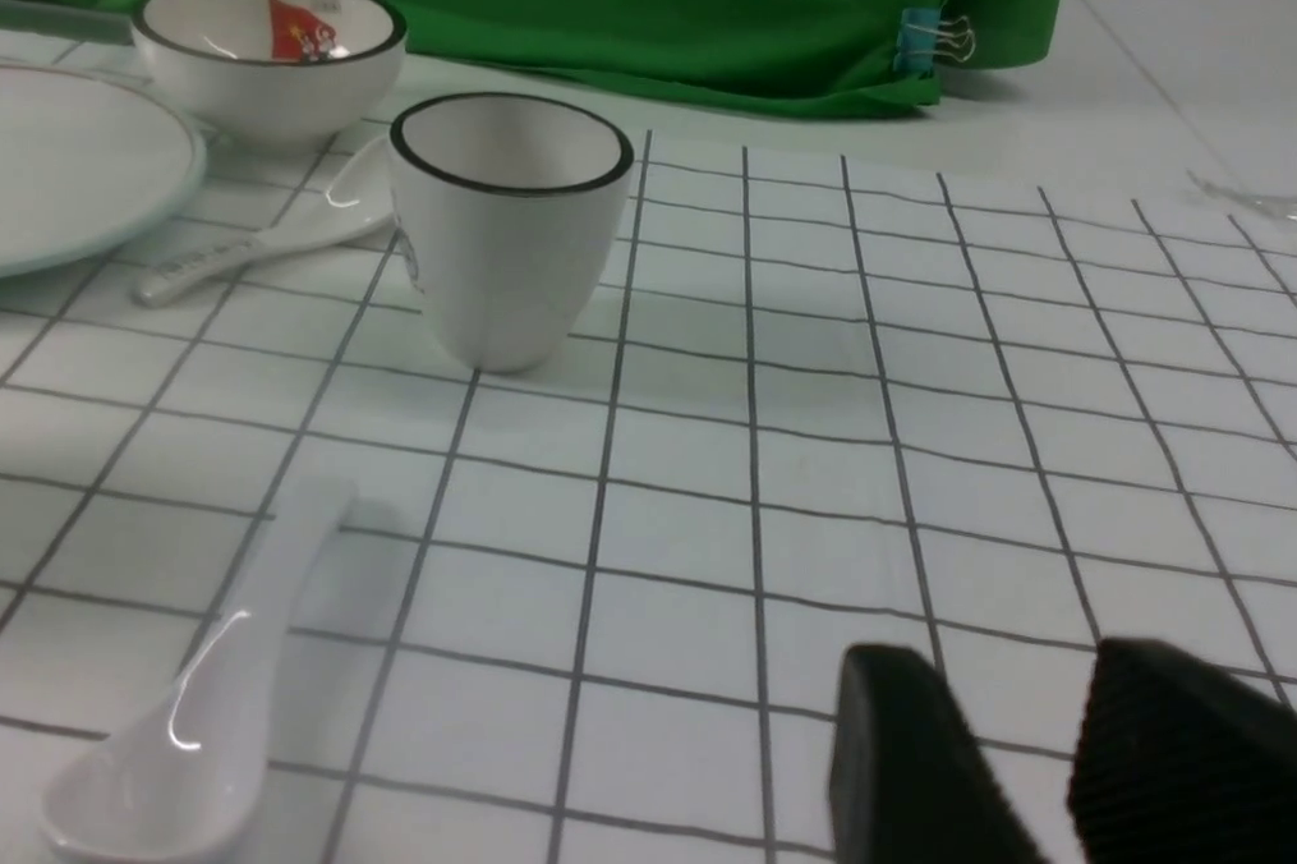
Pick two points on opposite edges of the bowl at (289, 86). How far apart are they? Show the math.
Real size ≈ 10.6 cm
Edges: (145, 63), (401, 63)
Size in the image = 401 - 145 = 256 px
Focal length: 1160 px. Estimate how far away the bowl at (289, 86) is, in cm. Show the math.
Distance = focal length * real size / size in the image = 1160 * 10.6 / 256 = 48.0 cm
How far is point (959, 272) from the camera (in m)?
0.50
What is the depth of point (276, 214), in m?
0.48
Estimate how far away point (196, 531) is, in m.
0.33
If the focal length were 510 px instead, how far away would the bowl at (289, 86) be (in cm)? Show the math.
Distance = focal length * real size / size in the image = 510 * 10.6 / 256 = 21.1 cm
